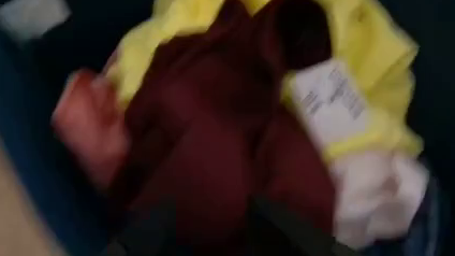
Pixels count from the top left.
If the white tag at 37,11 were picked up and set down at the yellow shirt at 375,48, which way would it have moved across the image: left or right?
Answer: right
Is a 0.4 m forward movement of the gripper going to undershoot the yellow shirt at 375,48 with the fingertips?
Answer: no
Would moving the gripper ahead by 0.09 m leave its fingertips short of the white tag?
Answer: yes
